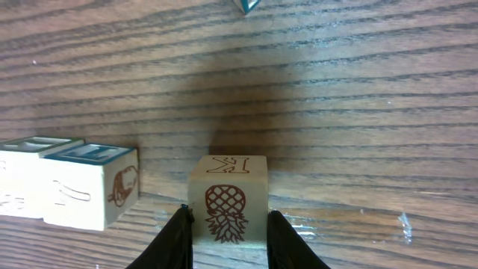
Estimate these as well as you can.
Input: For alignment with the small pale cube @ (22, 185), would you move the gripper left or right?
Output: left
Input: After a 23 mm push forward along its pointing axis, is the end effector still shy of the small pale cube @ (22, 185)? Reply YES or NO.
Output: NO
